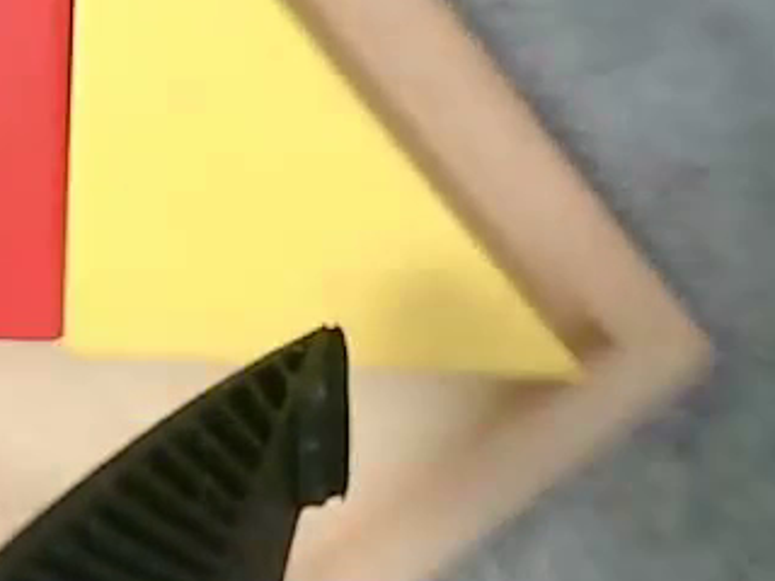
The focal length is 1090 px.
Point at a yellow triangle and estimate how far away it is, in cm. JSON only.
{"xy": [245, 214], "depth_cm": 13.7}
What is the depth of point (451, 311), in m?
0.14
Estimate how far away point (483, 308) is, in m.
0.14
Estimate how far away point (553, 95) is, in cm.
14.6
